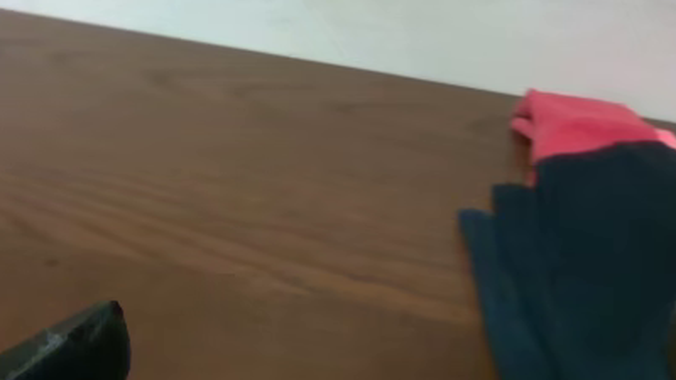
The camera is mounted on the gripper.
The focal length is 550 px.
Quick one: depth of the point at column 409, row 240?
Answer: 38 centimeters.
Which one is more in the foreground, the point at column 291, row 217 or the navy garment seen at column 651, row 266?
Answer: It's the navy garment seen at column 651, row 266.
how far away is the point at column 357, row 203 from the camera in this shot
Answer: Somewhere near 41 centimeters.
